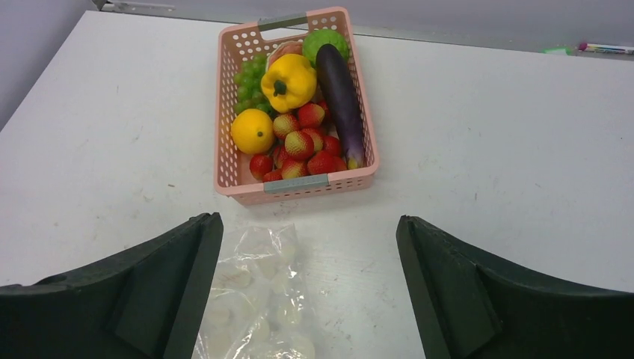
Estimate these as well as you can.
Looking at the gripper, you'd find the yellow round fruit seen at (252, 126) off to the left in this shot.
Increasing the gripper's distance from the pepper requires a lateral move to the right.
